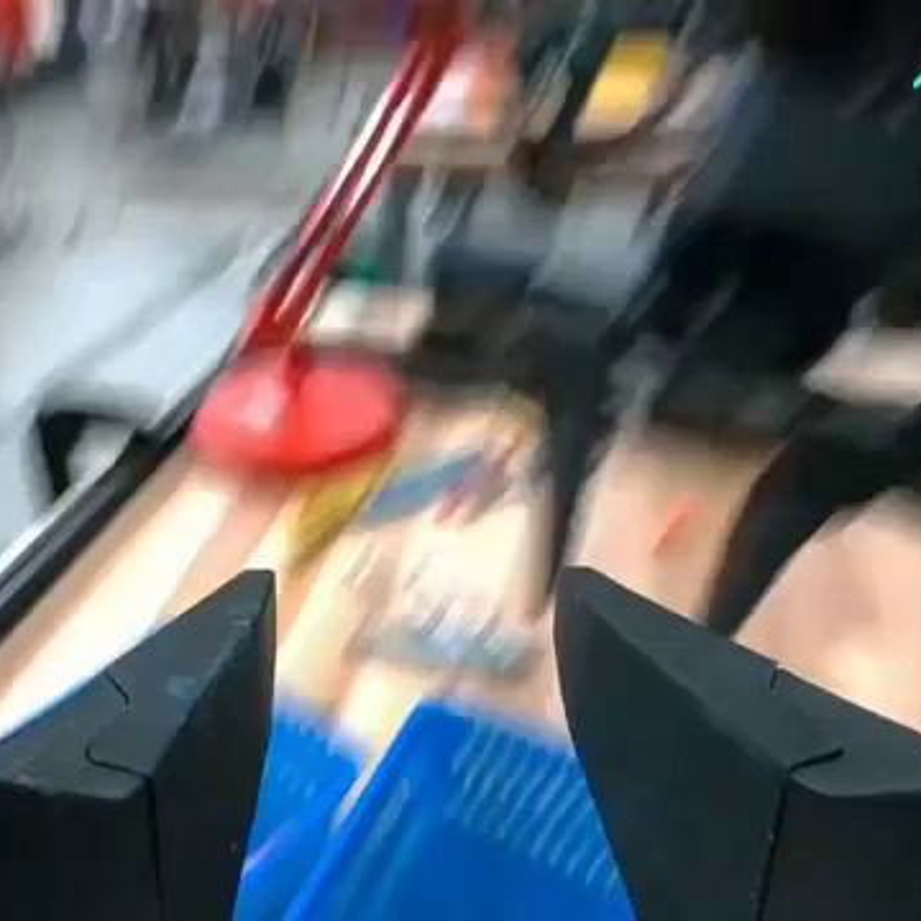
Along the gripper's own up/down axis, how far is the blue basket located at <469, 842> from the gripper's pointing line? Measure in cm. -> Shift 19.6 cm down to line up.
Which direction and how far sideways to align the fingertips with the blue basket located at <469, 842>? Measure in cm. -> Looks like 3.8 cm to the right.
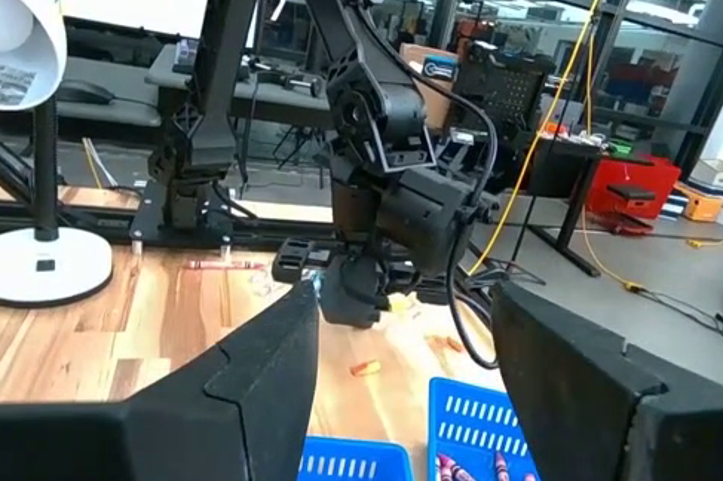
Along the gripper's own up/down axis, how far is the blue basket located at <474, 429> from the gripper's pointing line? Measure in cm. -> Shift 25.0 cm down to line up.
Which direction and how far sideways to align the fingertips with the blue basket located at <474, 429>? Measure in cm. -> Looks like 7.8 cm to the right.
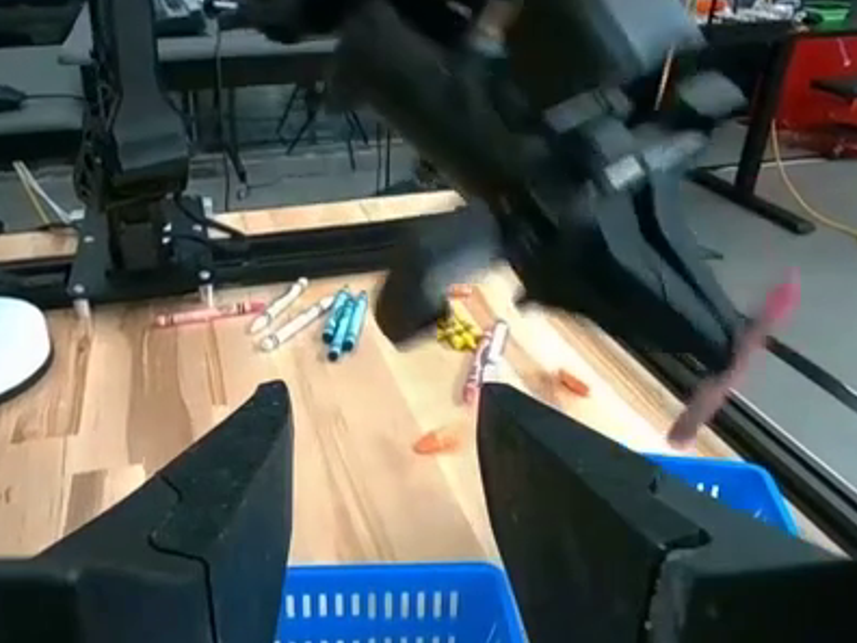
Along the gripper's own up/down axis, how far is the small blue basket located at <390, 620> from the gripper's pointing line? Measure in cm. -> Shift 18.5 cm down to line up.
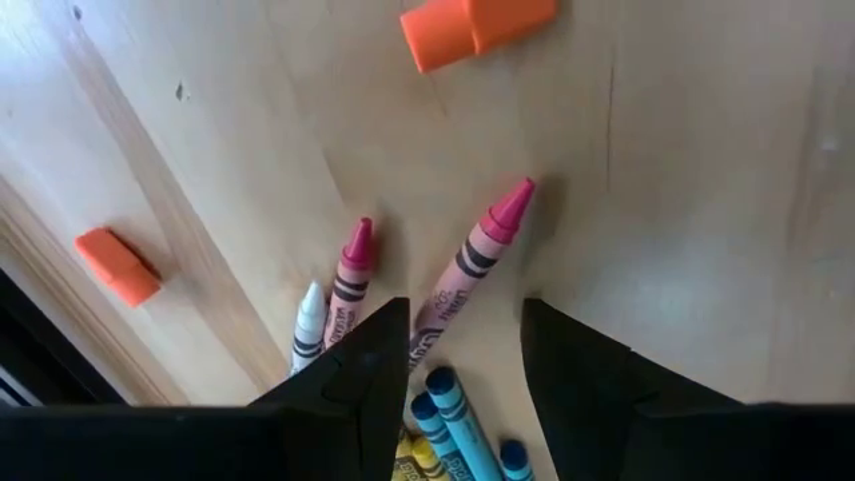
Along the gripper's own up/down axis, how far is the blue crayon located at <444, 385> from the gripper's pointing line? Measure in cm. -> Shift 2.4 cm down to line up.
